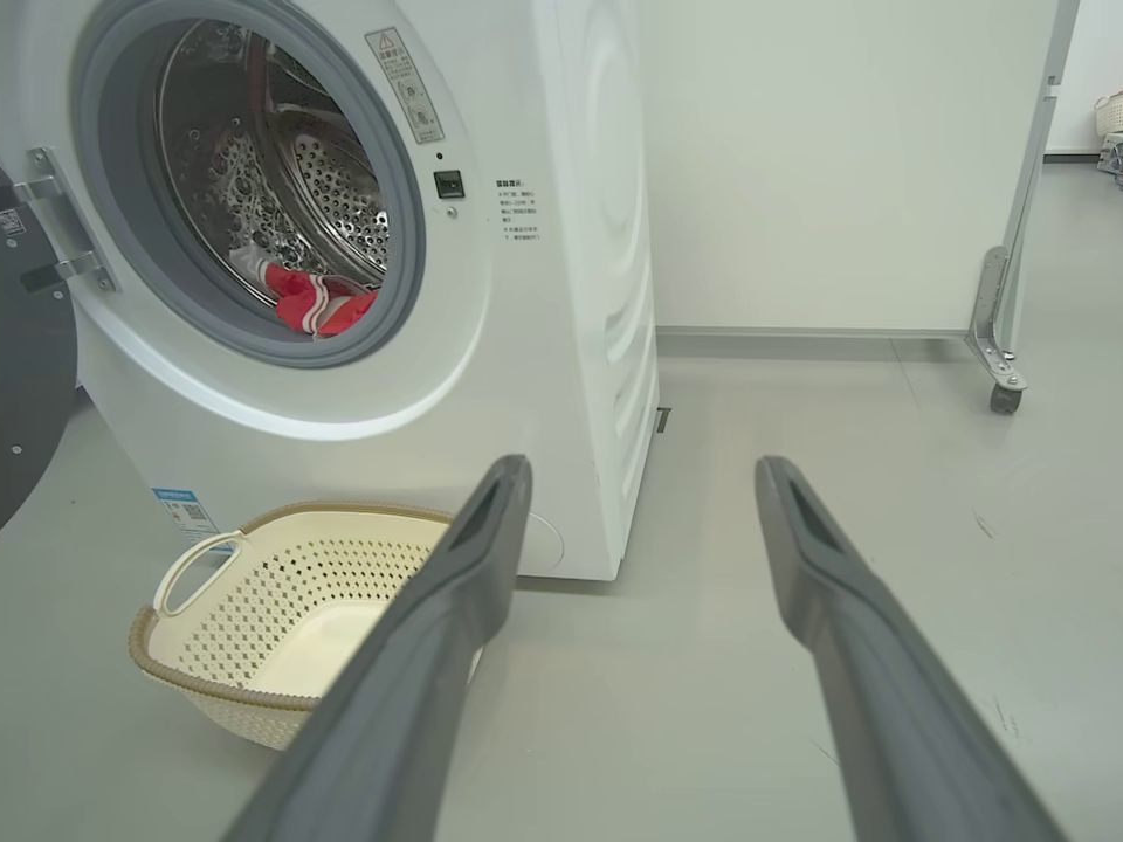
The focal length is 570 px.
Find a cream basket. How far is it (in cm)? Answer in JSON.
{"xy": [254, 644], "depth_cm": 65.0}
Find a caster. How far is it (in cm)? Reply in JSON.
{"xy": [1003, 395], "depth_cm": 95.4}
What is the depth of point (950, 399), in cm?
103.2
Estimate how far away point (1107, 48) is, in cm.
254.7
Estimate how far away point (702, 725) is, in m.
0.56
